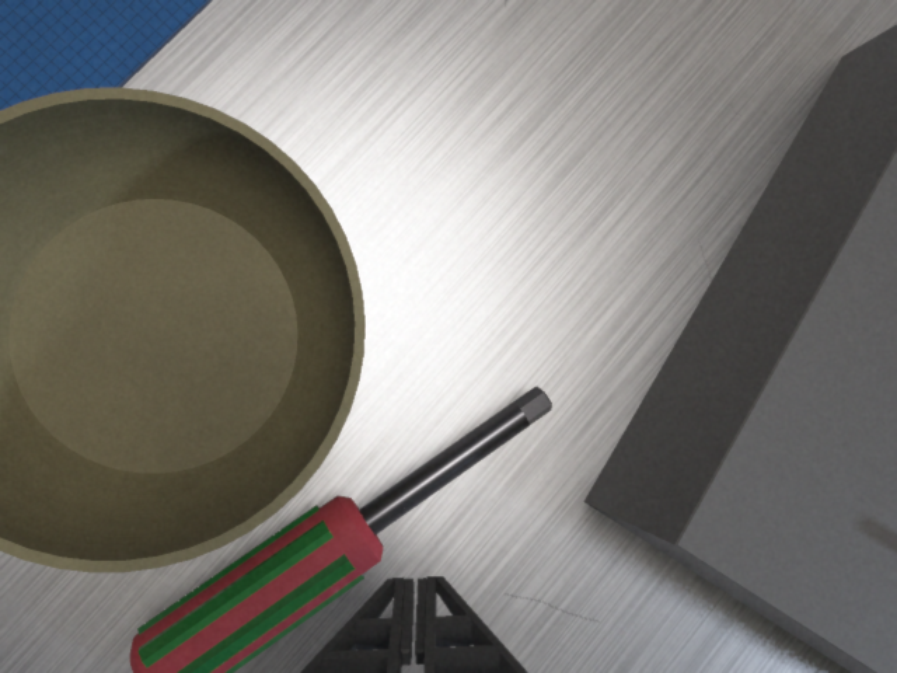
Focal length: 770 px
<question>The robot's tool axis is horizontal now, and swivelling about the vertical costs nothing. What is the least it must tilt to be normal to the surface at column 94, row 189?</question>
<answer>33°.</answer>
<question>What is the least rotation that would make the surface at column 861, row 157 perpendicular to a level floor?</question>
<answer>0°.</answer>
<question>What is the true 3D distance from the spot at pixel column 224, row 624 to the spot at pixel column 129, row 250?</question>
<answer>117 millimeters.</answer>
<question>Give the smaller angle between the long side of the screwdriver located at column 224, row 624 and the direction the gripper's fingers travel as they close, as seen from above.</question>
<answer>31°.</answer>
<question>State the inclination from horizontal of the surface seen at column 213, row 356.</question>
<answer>0°.</answer>
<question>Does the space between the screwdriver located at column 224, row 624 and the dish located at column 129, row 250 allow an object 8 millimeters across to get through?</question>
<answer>Yes.</answer>
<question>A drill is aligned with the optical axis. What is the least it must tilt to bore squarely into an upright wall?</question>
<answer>79°.</answer>
